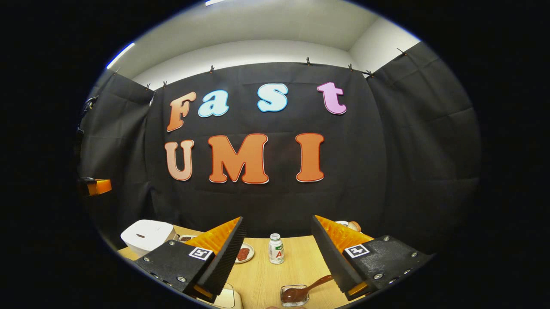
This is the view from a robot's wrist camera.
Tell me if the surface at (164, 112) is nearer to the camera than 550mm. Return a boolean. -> False
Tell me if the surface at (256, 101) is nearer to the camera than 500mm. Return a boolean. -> False
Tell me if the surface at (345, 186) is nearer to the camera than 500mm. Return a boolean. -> False
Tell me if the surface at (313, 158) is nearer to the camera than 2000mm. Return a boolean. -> True
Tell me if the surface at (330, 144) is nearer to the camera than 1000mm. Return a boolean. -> True
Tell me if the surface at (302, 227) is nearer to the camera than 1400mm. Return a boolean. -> True
